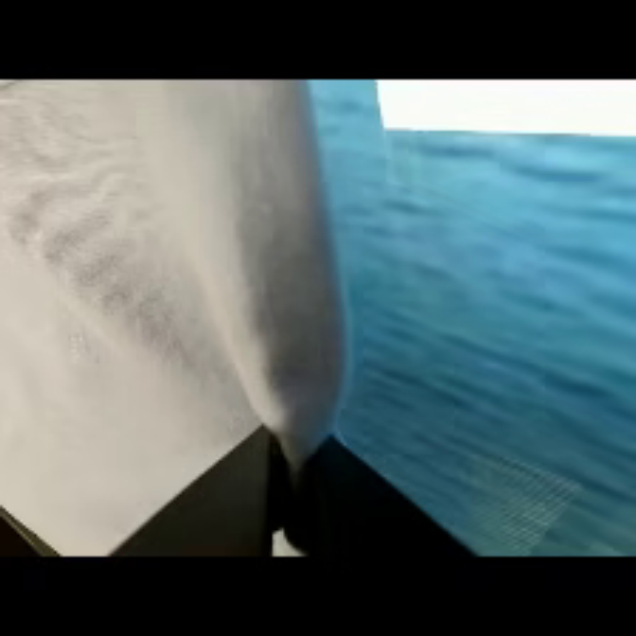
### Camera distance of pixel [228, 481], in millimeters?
125 mm

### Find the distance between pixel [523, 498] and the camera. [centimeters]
13.8 cm

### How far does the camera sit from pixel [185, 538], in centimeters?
10.3 cm

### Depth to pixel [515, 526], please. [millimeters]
143 mm

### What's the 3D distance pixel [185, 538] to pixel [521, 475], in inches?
2.9 in

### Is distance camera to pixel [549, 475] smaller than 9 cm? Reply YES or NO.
NO

